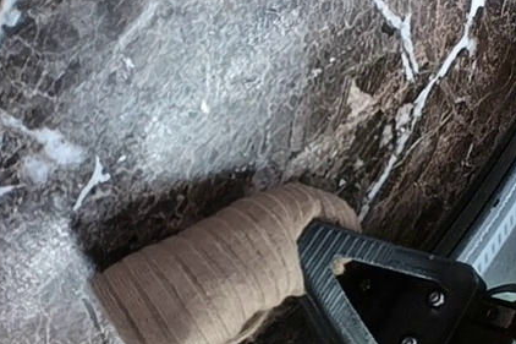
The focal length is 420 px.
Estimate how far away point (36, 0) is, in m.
0.091
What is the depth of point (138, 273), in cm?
11.6
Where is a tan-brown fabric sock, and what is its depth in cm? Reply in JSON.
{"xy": [191, 295], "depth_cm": 11.6}
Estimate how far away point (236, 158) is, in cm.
14.6
